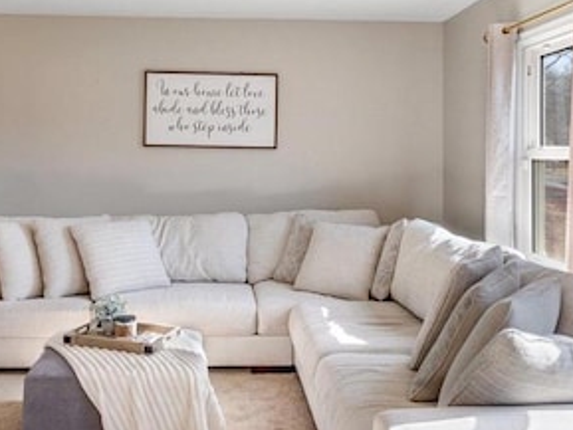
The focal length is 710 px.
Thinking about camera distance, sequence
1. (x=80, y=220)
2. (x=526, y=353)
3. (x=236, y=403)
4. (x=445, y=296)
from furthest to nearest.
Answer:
1. (x=80, y=220)
2. (x=236, y=403)
3. (x=445, y=296)
4. (x=526, y=353)

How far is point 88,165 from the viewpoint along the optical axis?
527cm

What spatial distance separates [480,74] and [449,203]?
42.1 inches

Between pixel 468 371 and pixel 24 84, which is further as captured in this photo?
pixel 24 84

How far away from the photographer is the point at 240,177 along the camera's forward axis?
5.28 meters

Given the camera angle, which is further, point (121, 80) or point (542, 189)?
point (121, 80)

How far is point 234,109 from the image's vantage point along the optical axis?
5.23 meters

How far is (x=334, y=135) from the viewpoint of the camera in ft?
17.3

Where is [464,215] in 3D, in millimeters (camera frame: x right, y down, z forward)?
(1212, -1, 4759)

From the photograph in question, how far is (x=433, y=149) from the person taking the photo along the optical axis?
529cm

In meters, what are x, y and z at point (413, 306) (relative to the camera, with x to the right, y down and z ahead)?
(0.67, 0.47, 3.70)

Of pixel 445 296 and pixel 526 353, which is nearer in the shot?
pixel 526 353

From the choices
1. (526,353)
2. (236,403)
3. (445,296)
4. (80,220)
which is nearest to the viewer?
(526,353)

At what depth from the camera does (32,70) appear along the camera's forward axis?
5.24 meters

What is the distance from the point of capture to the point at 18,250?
172 inches

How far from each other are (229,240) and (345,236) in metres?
0.81

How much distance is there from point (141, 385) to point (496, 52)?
2.55m

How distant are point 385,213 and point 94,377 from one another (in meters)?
2.94

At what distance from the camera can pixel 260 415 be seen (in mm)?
3496

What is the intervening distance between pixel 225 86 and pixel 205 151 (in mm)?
499

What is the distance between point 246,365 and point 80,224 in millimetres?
1360

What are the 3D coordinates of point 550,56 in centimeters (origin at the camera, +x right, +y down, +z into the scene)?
(143, -86, 375)

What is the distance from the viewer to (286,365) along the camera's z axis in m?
4.22
